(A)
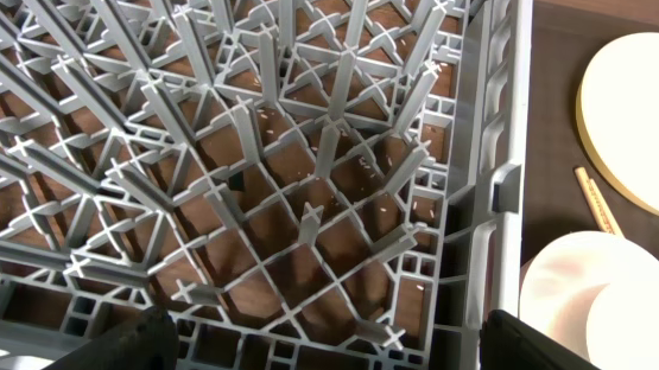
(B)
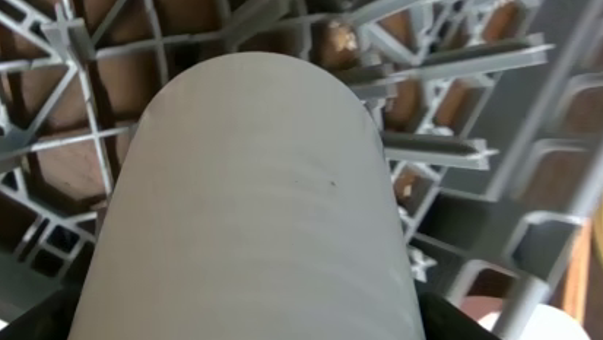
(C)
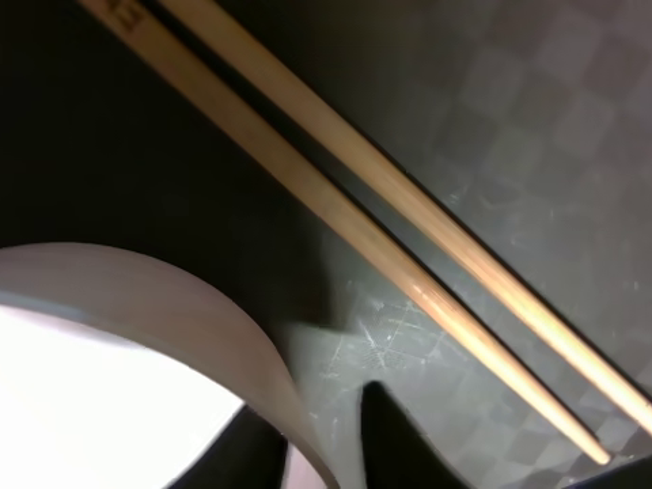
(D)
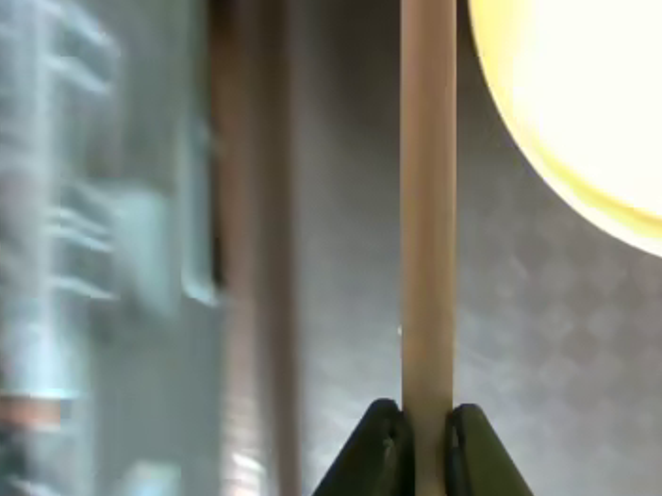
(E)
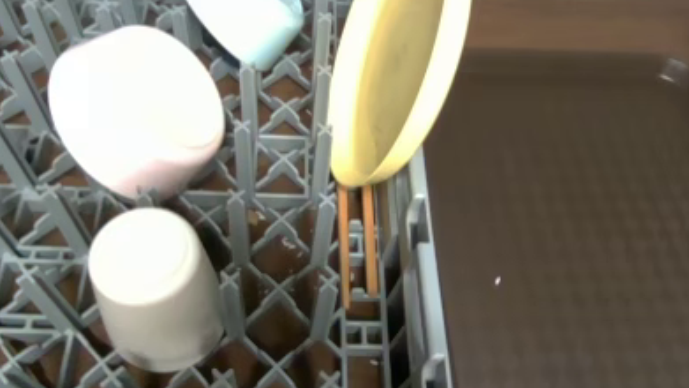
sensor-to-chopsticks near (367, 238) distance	41.2 centimeters
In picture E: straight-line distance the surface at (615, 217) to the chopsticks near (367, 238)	20.7 centimeters
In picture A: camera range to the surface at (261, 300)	27.3 centimeters
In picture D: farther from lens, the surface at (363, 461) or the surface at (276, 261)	The surface at (276, 261)
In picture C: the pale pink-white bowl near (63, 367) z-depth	10.7 centimeters
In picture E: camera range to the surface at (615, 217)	46.4 centimeters
